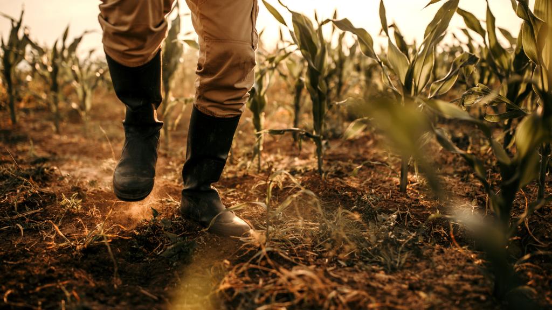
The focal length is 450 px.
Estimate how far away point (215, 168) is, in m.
1.355
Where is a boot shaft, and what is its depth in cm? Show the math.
Location: (206, 149)
Opposite edges: (194, 190), (216, 117)
Apparent size = sqrt((216 - 194)^2 + (190 - 117)^2) = 76 px
Actual size ≈ 23.0 cm
Depth = focal length * actual size / apparent size = 450 * 23.0 / 76 = 136.2 cm
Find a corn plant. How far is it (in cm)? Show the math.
Location: (504, 73)
Opposite edges: (488, 5), (506, 147)
Apparent size = sqrt((506 - 488)^2 + (147 - 5)^2) = 143 px
Actual size ≈ 52.9 cm
Depth = focal length * actual size / apparent size = 450 * 52.9 / 143 = 166.5 cm
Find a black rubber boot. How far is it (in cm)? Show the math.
Location: (138, 127)
Opposite edges: (136, 201), (139, 66)
Apparent size = sqrt((139 - 136)^2 + (201 - 66)^2) = 135 px
Actual size ≈ 39.9 cm
Depth = focal length * actual size / apparent size = 450 * 39.9 / 135 = 133.0 cm
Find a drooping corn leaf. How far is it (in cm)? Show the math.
Location: (453, 74)
Opposite edges: (430, 97), (472, 54)
Apparent size = sqrt((472 - 430)^2 + (97 - 54)^2) = 60 px
Actual size ≈ 20.0 cm
Depth = focal length * actual size / apparent size = 450 * 20.0 / 60 = 150.0 cm
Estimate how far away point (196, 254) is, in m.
1.176
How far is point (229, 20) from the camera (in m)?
1.210
